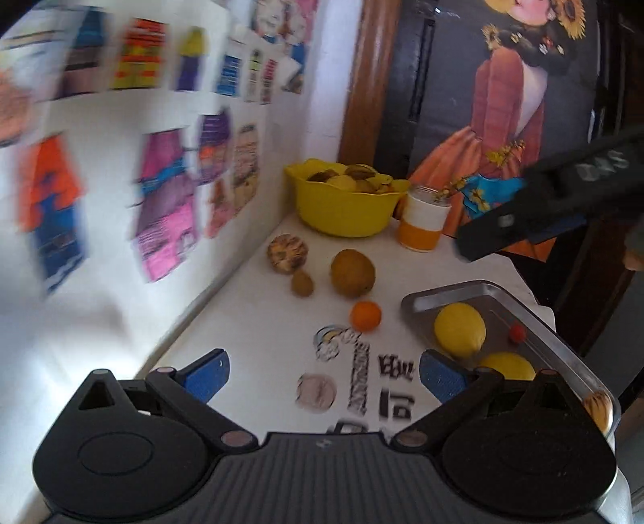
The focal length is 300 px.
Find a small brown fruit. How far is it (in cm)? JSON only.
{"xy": [302, 284], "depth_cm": 34.6}
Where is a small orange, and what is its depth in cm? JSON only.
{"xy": [365, 317], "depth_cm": 30.6}
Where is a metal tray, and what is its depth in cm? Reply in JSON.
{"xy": [497, 306], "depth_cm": 39.0}
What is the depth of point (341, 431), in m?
0.210
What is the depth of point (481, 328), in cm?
27.6
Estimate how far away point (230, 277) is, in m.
0.354
